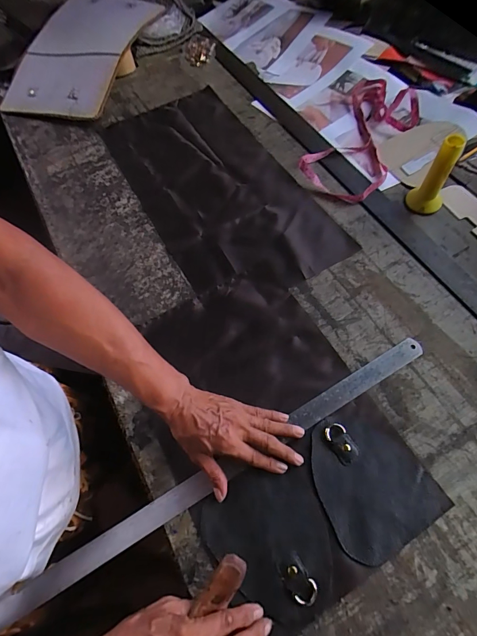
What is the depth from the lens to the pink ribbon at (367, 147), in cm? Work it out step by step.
Edge pixels: (407, 87), (328, 197)
True span parallel to the image plane ~ 27.0 cm
Apparent span = sqrt((407 - 328)**2 + (197 - 87)**2) = 135 px
Focal length ~ 350 px
Depth = focal length * true span / apparent span = 350 * 27.0 / 135 = 70.0 cm
